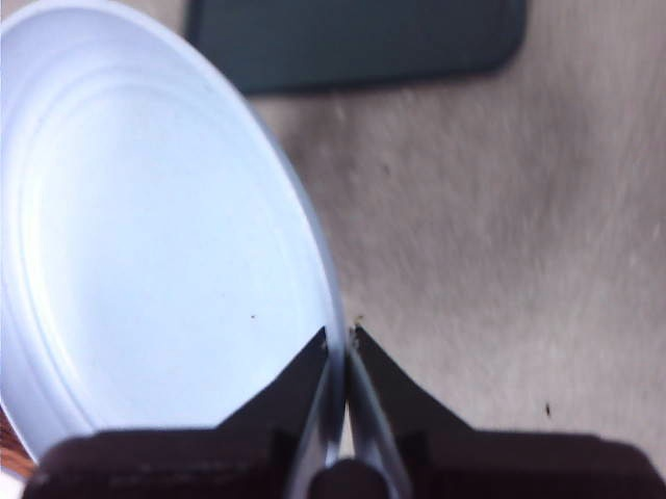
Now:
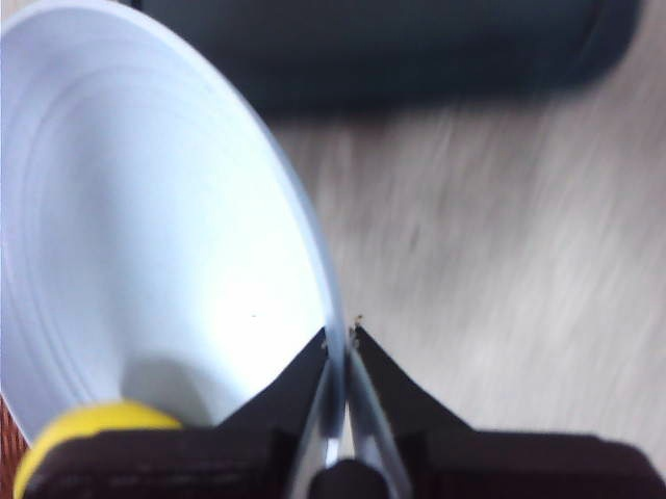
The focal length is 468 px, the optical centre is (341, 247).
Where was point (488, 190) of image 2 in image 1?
[436, 135]
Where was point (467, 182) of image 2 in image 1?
[423, 131]
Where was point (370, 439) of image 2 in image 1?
on the gripper
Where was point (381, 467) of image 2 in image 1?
on the gripper
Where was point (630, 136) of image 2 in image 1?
[523, 97]
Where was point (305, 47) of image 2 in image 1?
[319, 47]
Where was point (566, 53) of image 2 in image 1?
[485, 47]
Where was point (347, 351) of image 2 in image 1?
on the gripper
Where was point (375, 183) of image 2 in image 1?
[359, 136]
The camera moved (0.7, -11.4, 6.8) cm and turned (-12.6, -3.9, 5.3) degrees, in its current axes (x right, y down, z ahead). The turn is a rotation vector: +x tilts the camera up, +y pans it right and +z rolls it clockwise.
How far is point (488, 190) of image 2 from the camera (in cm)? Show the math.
In image 1: (436, 135)
Lens distortion: small
With the camera's turn undone = (436, 135) rotated by (12.6, 3.9, -5.3) degrees = (462, 4)
Disparity in y = 4 - 190 = -186 px
Pixels from centre = 4 - 247 = -243 px
Depth = (focal length × move down - pixels from centre × move ahead) / disparity = (468 × (-11.4) - (-243) × 6.8) / (-186) = (-5335.2 - (-1652.4)) / (-186) = -3682.8 / (-186) = 19.8 cm
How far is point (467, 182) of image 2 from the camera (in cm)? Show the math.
In image 1: (423, 131)
Lens distortion: small
With the camera's turn undone = (423, 131) rotated by (12.6, 3.9, -5.3) degrees = (448, 1)
Disparity in y = 1 - 182 = -181 px
Pixels from centre = 1 - 247 = -246 px
Depth = (focal length × move down - pixels from centre × move ahead) / disparity = (468 × (-11.4) - (-246) × 6.8) / (-181) = (-5335.2 - (-1672.8)) / (-181) = -3662.4 / (-181) = 20.2 cm
